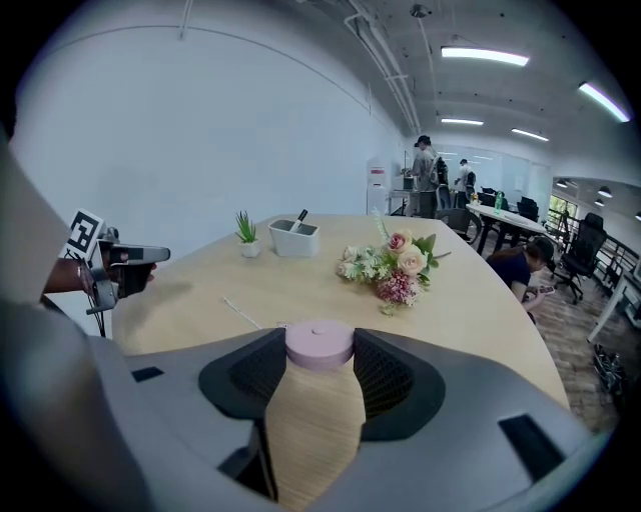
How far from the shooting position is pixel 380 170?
213.3cm

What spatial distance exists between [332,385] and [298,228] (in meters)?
0.39

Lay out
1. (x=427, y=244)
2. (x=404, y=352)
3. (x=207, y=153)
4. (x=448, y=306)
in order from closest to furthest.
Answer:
(x=404, y=352) → (x=448, y=306) → (x=427, y=244) → (x=207, y=153)

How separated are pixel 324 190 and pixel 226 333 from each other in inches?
59.39

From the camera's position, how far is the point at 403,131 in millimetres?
3627

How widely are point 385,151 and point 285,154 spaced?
2.89 metres

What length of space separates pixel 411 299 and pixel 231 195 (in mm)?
983

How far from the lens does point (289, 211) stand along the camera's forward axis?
1185 millimetres

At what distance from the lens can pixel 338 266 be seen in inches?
13.75

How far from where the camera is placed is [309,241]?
38.2 centimetres

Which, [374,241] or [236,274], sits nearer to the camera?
[236,274]

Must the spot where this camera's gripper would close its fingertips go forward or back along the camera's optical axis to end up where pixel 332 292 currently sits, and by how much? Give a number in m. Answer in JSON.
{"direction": "forward", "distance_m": 0.163}

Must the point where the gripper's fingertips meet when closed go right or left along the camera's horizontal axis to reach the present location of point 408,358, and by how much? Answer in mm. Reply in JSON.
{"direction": "right", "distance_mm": 50}

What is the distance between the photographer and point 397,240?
21.4 cm

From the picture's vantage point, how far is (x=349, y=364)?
150 millimetres

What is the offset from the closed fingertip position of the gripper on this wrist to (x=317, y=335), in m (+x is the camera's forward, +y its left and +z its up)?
(0.002, -0.006, -0.009)

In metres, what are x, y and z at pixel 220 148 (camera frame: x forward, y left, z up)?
(0.663, 0.556, 0.608)

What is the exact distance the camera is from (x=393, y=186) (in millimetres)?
2725

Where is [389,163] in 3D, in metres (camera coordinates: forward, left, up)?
(3.146, -1.703, 2.232)

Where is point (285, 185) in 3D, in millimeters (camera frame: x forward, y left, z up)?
(1095, 255, 541)

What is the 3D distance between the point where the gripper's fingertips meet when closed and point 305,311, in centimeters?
13.2

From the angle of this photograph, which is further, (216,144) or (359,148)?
(359,148)

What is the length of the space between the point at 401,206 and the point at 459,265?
183.03 inches

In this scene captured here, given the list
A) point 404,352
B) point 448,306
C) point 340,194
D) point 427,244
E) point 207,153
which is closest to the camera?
point 404,352

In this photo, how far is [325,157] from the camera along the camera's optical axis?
1.37 meters

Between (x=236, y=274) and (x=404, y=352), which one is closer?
(x=404, y=352)

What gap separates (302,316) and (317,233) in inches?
9.52
